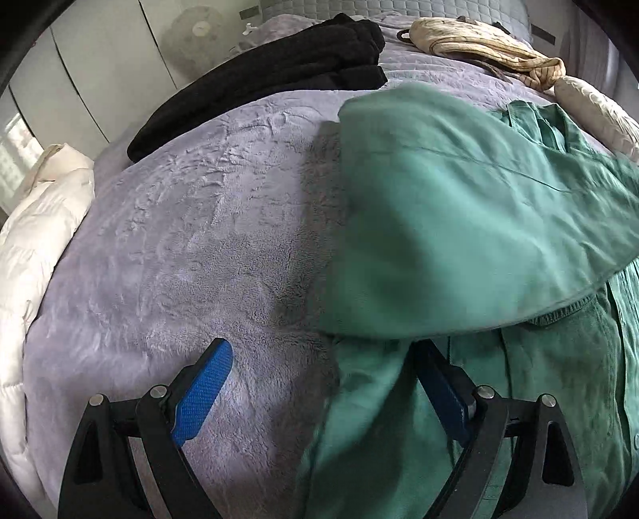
I'm trying to figure out if the large green shirt at (459, 239) or the black garment at (279, 76) is closer to the camera. Which?
a. the black garment b. the large green shirt

b. the large green shirt

How far is the surface at (170, 262) from me, looking through this camera?
a. 16.7 centimeters b. 8.6 centimeters

a. 16.7 centimeters

Give the depth of the lilac blanket at (179, 239) relative to the camera.
a. 44.9 centimeters b. 17.4 centimeters c. 28.0 centimeters

b. 17.4 centimeters

Which is nearer to the camera, would you say: the surface at (259, 237) or the surface at (483, 378)?
a. the surface at (259, 237) b. the surface at (483, 378)

b. the surface at (483, 378)

camera distance: the surface at (217, 310) less than the surface at (257, 382)?
a. Yes b. No

b. No

